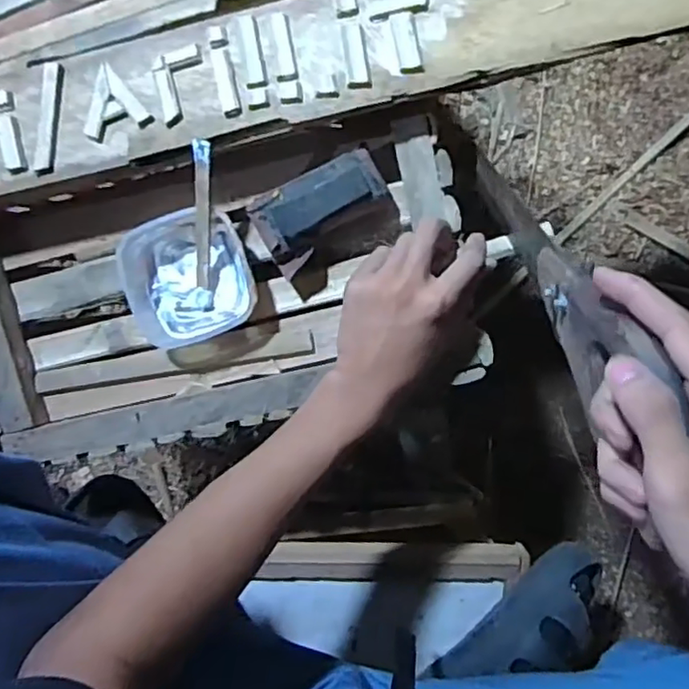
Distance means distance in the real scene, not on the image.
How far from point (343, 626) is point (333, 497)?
0.580 ft

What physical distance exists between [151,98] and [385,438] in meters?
0.515

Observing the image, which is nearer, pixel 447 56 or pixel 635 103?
pixel 447 56

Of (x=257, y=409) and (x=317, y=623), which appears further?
(x=317, y=623)

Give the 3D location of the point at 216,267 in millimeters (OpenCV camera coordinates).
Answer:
(-101, -61, 509)

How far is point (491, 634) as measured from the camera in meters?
0.623

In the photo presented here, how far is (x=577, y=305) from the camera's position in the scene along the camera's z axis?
13.17 inches

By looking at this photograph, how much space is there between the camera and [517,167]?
853mm

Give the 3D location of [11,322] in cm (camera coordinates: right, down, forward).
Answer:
(-27.0, -1.7, 52.5)

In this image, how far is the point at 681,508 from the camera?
0.255 m

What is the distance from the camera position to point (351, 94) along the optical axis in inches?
17.30

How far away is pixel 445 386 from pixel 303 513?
266 millimetres

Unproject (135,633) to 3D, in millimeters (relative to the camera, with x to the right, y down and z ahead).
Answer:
(-111, 154, 335)

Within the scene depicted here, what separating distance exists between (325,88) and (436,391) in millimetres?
532

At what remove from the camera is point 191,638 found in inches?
14.36

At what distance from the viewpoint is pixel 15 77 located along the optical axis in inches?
18.76

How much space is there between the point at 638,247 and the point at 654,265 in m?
0.033

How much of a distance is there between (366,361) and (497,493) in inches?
21.39

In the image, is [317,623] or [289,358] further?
[317,623]

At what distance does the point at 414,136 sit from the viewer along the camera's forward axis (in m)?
0.470

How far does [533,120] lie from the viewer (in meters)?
0.850

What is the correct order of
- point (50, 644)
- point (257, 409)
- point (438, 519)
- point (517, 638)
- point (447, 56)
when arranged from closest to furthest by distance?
point (50, 644), point (447, 56), point (257, 409), point (517, 638), point (438, 519)

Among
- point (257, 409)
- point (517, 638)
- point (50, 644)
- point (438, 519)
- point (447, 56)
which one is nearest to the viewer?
point (50, 644)
